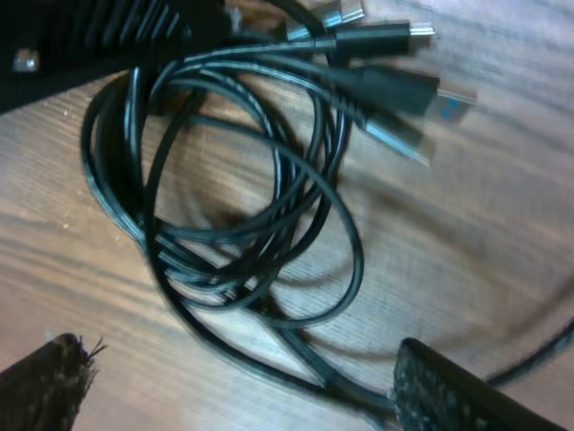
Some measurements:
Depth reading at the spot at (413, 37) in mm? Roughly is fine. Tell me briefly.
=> Roughly 141 mm.
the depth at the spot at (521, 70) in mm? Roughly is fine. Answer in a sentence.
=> Its depth is about 135 mm.
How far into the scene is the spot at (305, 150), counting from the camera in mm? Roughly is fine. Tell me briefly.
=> Estimated at 162 mm.
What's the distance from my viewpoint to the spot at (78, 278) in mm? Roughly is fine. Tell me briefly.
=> Looks like 220 mm.
